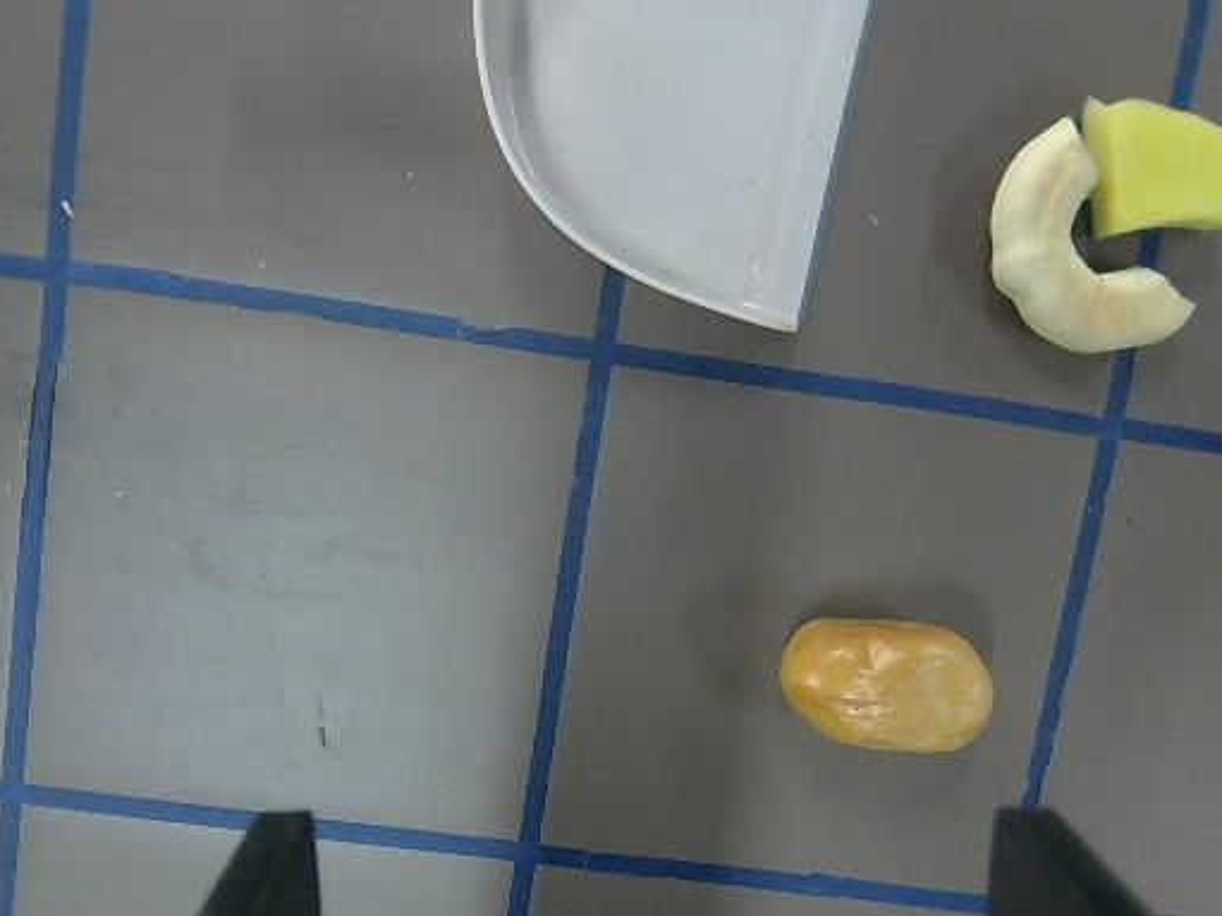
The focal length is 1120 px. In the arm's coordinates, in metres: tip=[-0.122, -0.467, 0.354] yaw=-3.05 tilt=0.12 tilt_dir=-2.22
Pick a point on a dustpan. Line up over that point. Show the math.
Dustpan: at (666, 130)
Spot straight below the gripper: (552, 564)
Gap right in the picture ≈ 0.052 m
Gap up in the picture ≈ 0.189 m
Picture right, in the arm's axes = (cos(yaw), sin(yaw)) = (cos(-3.05), sin(-3.05)) = (-0.996, -0.091)
Picture up, in the arm's axes = (-sin(yaw), cos(yaw)) = (0.091, -0.996)
Move = gap right * picture right + gap up * picture up = 0.052 * (-0.996, -0.091) + 0.189 * (0.091, -0.996) = (-0.035, -0.193) m
New position = tip + move = (-0.122, -0.467) + (-0.035, -0.193) = (-0.157, -0.660) m
Distance to move = sqrt((-0.035)^2 + (-0.193)^2) = 0.196 m
Already lined up (within 0.02 m)? 0.196 >= 0.02, so no
